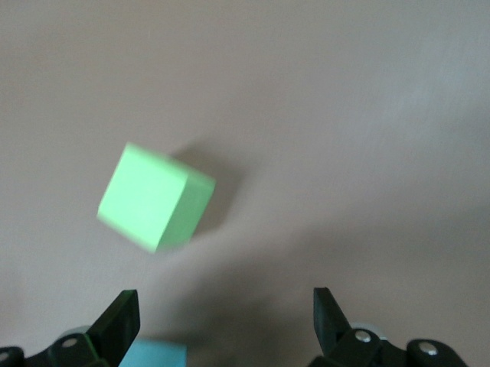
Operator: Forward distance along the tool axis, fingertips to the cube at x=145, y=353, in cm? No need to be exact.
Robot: 11 cm
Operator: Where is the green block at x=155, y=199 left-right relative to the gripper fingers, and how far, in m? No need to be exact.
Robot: left 0.06 m
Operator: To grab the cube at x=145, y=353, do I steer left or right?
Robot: left
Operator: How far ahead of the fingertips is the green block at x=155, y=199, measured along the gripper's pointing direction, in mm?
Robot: 63 mm
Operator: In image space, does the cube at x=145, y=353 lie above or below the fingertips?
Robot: below
